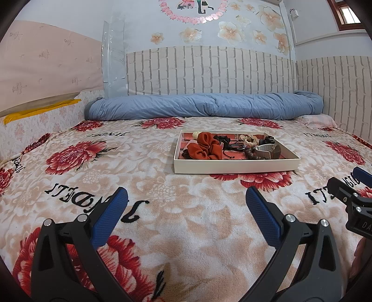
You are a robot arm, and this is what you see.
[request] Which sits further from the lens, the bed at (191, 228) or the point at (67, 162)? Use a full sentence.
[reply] Ranking the point at (67, 162) and the bed at (191, 228) by depth, the farther comes out as the point at (67, 162).
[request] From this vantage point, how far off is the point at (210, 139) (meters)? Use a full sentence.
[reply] The point at (210, 139) has a depth from the camera of 0.35 meters.
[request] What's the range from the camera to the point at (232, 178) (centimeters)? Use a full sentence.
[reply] From the viewpoint of this photo, the point at (232, 178) is 29 centimeters away.
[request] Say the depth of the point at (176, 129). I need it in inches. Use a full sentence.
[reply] The distance between the lens and the point at (176, 129) is 26 inches.
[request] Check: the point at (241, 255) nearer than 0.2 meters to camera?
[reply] yes
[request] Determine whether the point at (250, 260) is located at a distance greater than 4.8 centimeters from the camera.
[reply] yes
